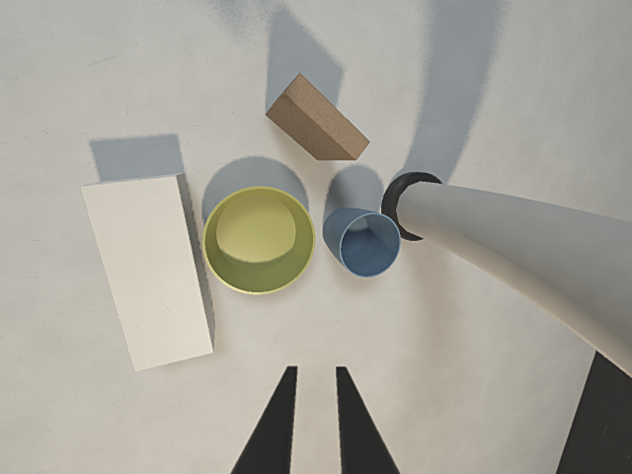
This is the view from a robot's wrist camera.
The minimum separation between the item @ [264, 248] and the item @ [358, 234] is 18 mm.
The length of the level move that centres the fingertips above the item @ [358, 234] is 114 mm.
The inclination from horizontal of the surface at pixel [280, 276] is 77°.
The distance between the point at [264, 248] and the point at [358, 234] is 121 mm.
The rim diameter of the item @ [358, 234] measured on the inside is 68 mm.
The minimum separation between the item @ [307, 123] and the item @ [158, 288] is 107 mm.
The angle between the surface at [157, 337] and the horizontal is 0°.
